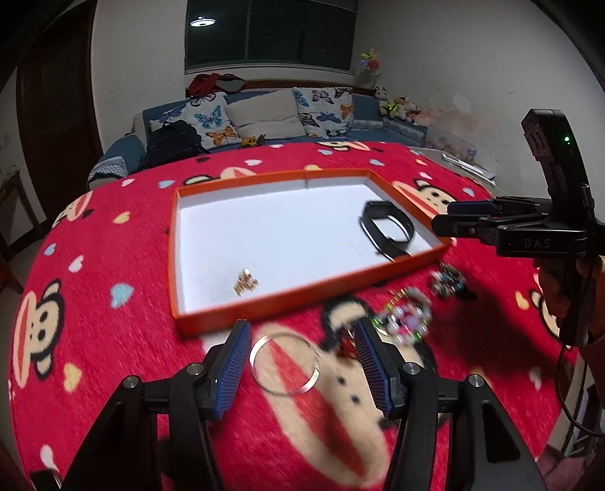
> quick q: the spot at pixel <309, 205> under 0.5 meters from the cam?
Yes.
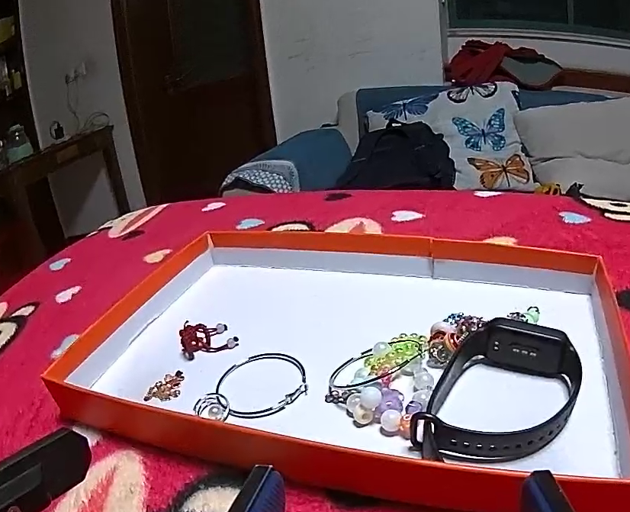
> quick q: the spot at pixel <430, 94> under 3 meters from the cam?
Yes.
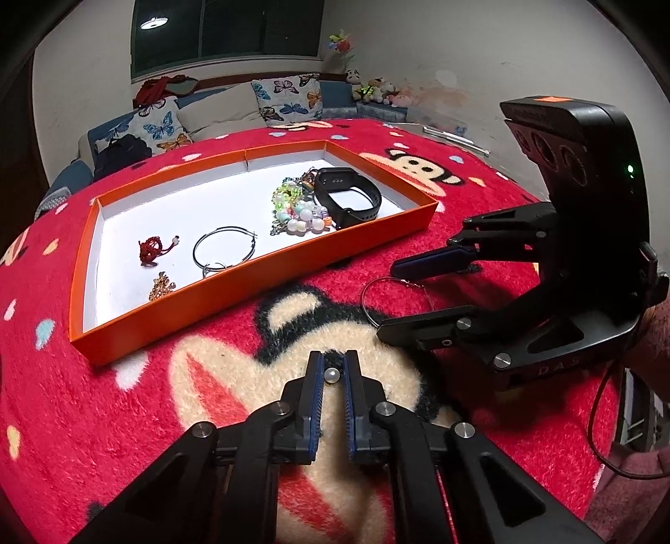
> quick q: the pearl stud at <332, 375> under 0.2 meters from the cam?
Yes.
